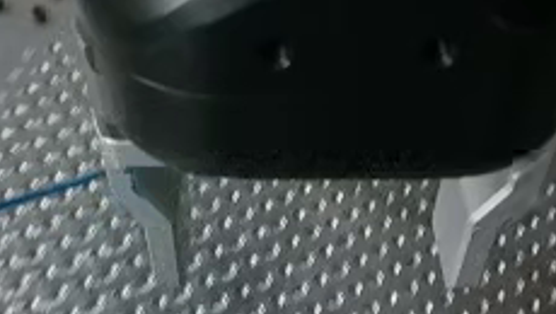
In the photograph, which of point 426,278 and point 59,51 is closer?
point 426,278

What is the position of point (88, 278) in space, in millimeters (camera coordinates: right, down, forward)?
(-98, 63, 373)

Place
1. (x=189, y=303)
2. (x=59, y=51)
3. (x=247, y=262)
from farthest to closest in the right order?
(x=59, y=51), (x=247, y=262), (x=189, y=303)

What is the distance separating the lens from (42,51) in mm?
481

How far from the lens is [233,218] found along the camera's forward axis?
0.42 meters

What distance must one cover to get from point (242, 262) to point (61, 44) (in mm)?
201

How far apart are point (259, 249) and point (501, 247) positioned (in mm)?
143

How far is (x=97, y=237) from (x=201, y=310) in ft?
0.23

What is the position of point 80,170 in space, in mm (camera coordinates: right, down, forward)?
(-113, 8, 420)

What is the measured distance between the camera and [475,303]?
0.40 m

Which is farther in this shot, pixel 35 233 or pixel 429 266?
pixel 429 266

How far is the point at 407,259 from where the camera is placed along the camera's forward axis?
16.36 inches

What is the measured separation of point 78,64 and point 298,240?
188 mm

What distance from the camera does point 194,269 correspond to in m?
0.39

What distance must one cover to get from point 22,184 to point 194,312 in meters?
0.12

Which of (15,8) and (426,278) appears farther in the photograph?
(15,8)

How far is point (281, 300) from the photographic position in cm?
38.2

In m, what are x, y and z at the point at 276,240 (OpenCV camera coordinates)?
(-0.001, 0.047, 0.410)

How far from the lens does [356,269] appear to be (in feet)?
1.32

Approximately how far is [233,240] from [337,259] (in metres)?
0.06

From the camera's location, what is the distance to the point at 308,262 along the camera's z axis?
15.81 inches

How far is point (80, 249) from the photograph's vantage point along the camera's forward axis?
1.260 ft

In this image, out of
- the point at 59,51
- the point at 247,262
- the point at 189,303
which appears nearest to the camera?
the point at 189,303
